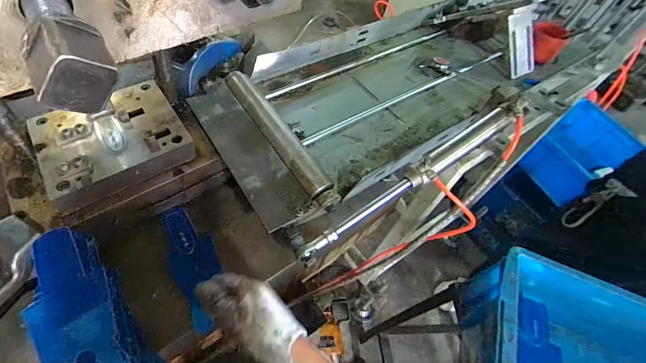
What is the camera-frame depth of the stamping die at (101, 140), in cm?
52.4
